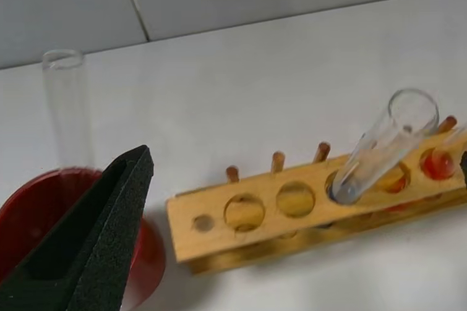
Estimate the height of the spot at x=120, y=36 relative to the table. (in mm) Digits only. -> 15
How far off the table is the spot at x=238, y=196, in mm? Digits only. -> 89
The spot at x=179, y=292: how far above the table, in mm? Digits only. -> 0
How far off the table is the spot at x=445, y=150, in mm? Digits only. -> 93
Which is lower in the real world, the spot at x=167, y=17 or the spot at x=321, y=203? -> spot at x=167, y=17
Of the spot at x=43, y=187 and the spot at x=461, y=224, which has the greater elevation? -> spot at x=43, y=187
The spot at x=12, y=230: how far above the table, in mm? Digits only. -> 80
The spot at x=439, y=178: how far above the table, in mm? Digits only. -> 88
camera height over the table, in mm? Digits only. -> 308
